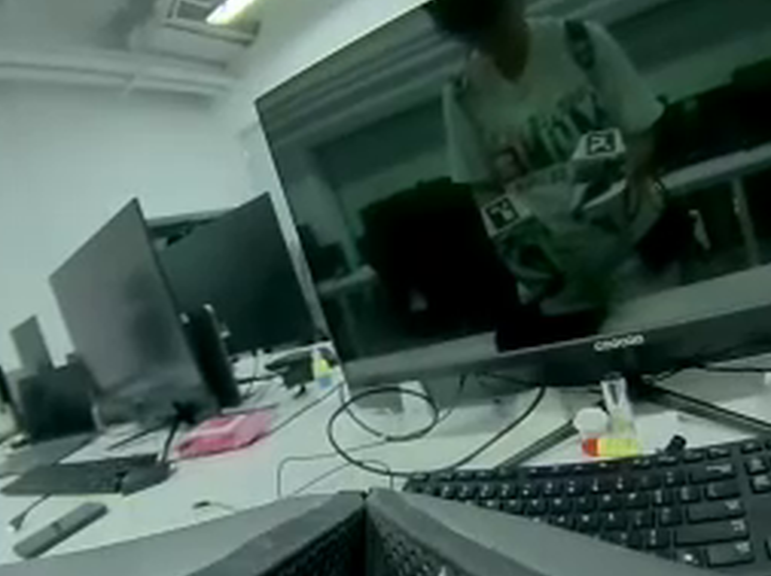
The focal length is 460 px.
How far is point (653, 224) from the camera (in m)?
0.341
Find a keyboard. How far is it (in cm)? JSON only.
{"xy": [653, 510], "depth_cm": 26.4}
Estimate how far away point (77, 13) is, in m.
2.918
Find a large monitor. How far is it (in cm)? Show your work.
Pixel: (233, 266)
Opposite edges: (214, 221), (257, 348)
Size in pixels = sqrt((257 - 214)^2 + (348 - 221)^2) = 134 px
Actual size ≈ 34.8 cm
Distance = focal length * actual size / size in pixels = 460 * 34.8 / 134 = 119.5 cm
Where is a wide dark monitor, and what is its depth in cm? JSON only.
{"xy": [117, 303], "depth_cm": 85.0}
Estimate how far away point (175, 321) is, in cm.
72.7
